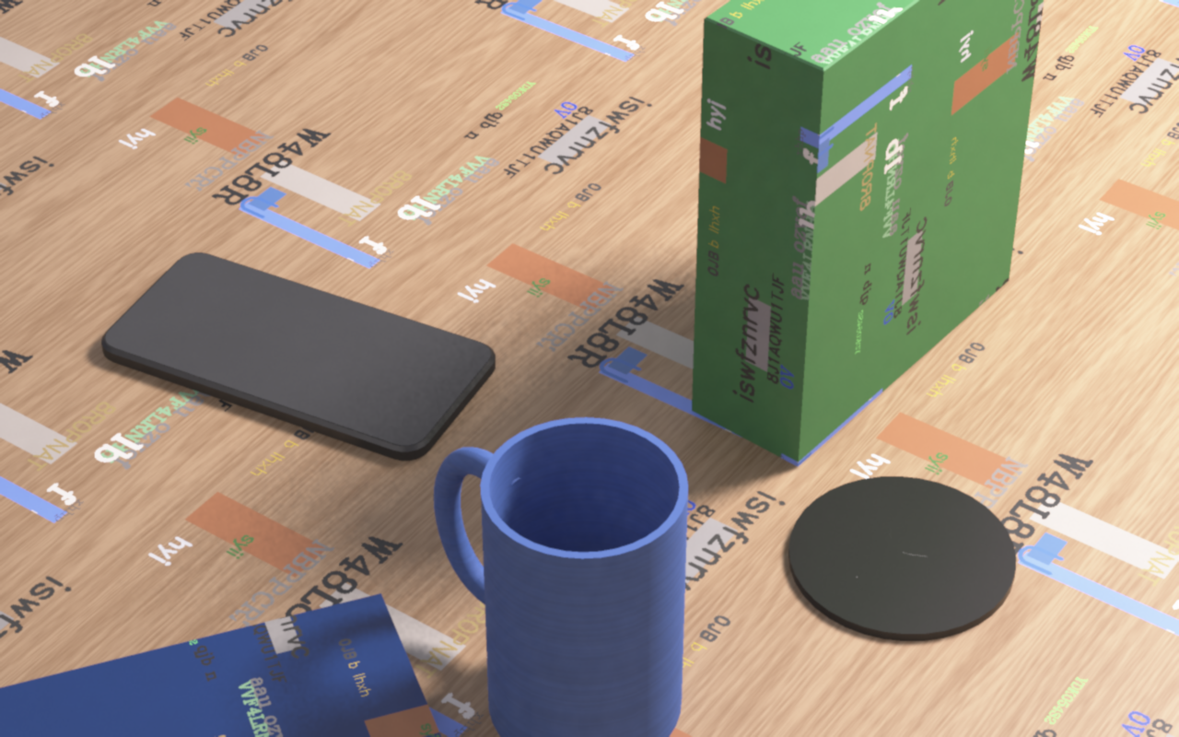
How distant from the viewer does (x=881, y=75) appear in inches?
40.31

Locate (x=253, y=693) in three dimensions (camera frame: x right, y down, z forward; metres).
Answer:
(-0.123, 0.119, 1.001)

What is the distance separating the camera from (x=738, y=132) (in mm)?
1033

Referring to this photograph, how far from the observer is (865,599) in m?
1.049

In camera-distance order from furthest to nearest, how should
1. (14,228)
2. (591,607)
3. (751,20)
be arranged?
(14,228), (751,20), (591,607)

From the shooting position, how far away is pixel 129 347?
3.801 feet

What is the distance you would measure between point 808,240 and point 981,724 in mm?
193

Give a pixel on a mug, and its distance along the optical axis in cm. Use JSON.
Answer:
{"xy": [576, 608], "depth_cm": 93.3}

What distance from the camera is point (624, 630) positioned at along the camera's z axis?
94.4 cm

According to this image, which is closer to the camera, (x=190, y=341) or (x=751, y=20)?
(x=751, y=20)

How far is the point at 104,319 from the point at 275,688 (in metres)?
0.250

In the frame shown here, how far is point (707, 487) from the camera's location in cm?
110.3

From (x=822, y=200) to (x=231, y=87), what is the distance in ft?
1.311

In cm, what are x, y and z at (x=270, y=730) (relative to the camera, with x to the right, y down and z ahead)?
(-11.6, 13.1, 98.7)

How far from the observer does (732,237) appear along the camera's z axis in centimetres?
106.6

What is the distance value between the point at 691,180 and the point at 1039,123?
0.173 m

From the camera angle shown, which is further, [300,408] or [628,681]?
[300,408]

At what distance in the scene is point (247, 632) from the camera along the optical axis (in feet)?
3.361

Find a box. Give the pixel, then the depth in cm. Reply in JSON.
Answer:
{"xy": [849, 199], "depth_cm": 104.7}
